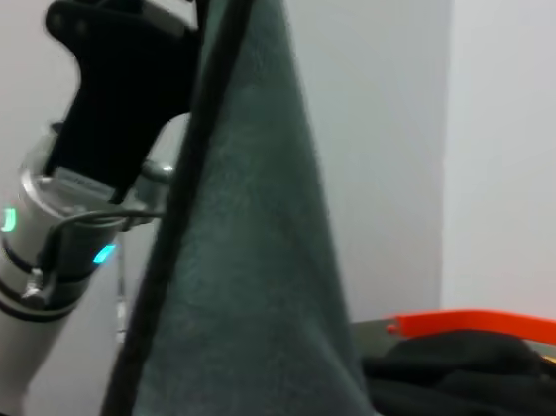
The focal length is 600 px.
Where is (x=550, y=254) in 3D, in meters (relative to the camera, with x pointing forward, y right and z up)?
(0.651, 0.291, -0.049)

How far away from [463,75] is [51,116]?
1.538ft

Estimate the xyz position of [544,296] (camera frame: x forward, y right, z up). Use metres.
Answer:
(0.659, 0.288, -0.096)

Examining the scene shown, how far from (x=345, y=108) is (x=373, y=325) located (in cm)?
24.7

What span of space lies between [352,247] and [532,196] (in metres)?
0.204

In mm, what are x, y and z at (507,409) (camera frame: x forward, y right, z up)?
(384, 144, -127)

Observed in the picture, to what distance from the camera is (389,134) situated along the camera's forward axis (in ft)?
2.338

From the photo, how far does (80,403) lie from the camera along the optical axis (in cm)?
62.4

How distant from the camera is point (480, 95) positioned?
2.317 feet

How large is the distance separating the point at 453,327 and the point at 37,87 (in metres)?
0.511

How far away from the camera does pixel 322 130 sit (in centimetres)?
68.6

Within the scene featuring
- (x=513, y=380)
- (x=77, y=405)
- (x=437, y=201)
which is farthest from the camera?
(x=437, y=201)

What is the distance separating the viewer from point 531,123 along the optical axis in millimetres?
661

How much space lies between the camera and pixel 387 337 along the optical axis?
0.624 meters

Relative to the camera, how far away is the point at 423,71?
2.365ft

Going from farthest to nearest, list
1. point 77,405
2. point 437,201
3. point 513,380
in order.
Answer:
point 437,201 → point 77,405 → point 513,380

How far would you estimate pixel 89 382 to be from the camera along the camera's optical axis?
0.625 m

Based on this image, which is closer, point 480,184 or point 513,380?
point 513,380

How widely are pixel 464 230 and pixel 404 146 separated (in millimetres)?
125

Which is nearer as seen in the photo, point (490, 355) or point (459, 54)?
point (490, 355)

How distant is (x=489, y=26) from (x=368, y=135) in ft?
0.602

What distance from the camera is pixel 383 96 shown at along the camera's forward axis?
707 mm
